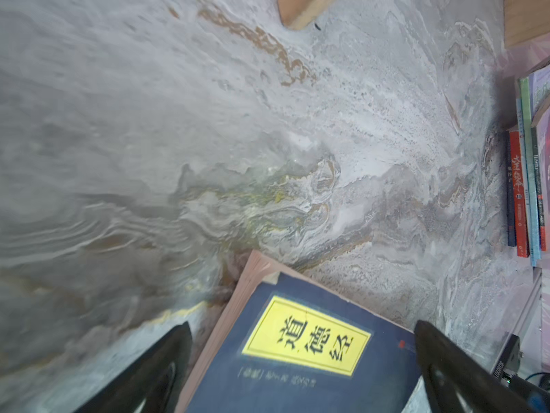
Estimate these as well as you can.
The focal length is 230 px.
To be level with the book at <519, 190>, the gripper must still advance 26.5 cm.
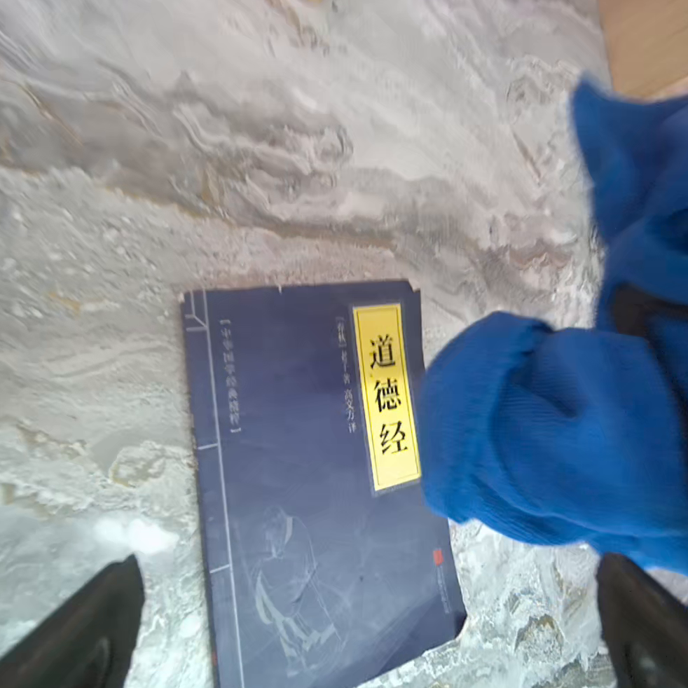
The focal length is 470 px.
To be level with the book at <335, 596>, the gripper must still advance 9.2 cm.
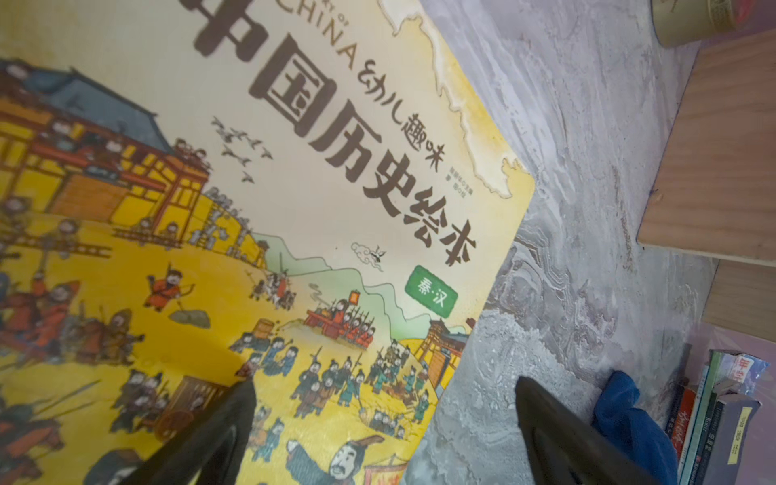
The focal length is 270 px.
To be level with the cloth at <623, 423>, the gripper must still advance 9.9 cm.
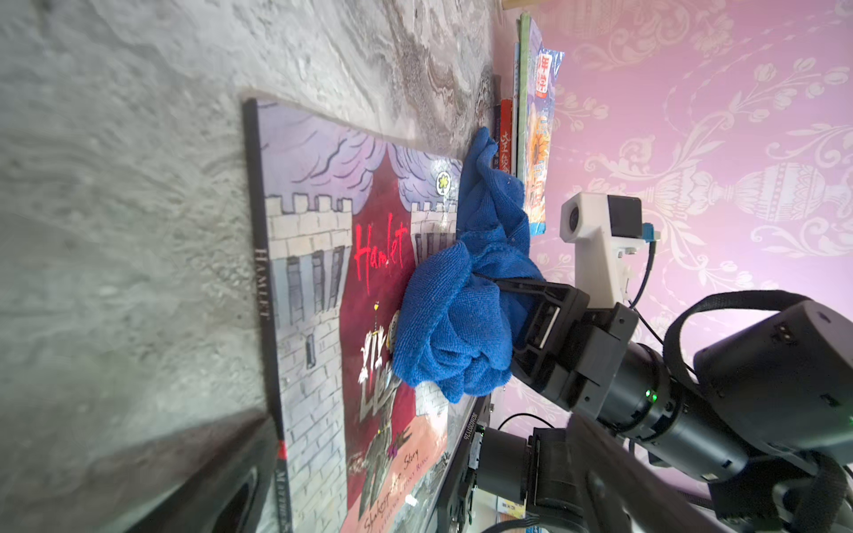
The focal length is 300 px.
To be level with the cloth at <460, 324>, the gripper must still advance 7.2 cm.
